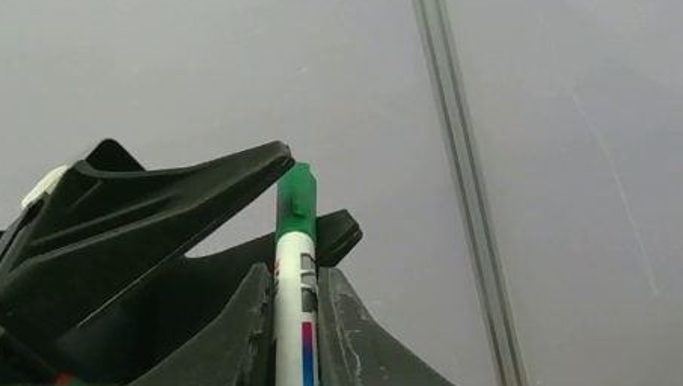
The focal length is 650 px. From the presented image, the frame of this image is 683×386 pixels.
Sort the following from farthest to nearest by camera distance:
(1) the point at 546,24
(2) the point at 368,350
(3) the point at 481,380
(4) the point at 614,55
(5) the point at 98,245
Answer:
(3) the point at 481,380
(1) the point at 546,24
(4) the point at 614,55
(5) the point at 98,245
(2) the point at 368,350

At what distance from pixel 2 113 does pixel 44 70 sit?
6.6 cm

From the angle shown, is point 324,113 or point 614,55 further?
point 324,113

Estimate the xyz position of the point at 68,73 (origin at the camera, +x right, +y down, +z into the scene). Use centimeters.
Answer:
(-29.9, -13.1, 69.7)

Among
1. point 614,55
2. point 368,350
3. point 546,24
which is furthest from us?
point 546,24

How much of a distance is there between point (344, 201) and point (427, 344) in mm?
227

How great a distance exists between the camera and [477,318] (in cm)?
94.6

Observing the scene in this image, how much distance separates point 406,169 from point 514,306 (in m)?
0.25

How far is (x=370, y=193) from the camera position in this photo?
872 millimetres

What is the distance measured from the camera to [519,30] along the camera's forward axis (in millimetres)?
848

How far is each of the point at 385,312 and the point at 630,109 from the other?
0.38 m

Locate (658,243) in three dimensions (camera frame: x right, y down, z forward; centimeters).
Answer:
(35.4, 5.7, 75.0)

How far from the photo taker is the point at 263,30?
0.83m

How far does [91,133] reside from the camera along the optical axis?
703mm

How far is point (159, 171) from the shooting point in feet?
0.67

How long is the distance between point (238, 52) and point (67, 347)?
67.3cm

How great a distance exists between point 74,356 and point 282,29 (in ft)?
2.35

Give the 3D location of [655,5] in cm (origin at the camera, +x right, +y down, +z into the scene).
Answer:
(32.8, -19.7, 70.4)

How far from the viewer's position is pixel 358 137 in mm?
883

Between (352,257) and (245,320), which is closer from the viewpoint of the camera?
(245,320)

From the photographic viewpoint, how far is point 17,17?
0.68 m

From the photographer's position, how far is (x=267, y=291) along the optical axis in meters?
0.13

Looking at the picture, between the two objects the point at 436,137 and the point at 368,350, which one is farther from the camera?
the point at 436,137
